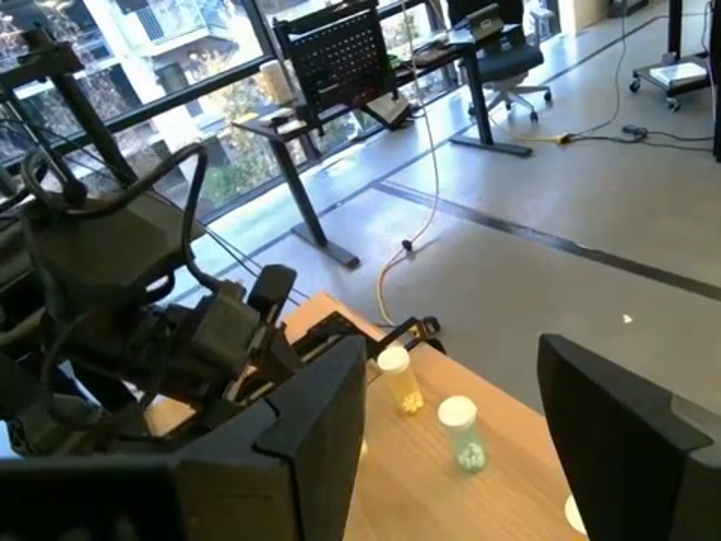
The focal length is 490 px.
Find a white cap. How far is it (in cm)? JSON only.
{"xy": [455, 411], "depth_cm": 34.6}
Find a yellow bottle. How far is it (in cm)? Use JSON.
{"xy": [395, 358], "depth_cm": 40.8}
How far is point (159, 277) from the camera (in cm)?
32.5
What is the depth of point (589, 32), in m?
4.829
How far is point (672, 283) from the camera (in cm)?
187.7
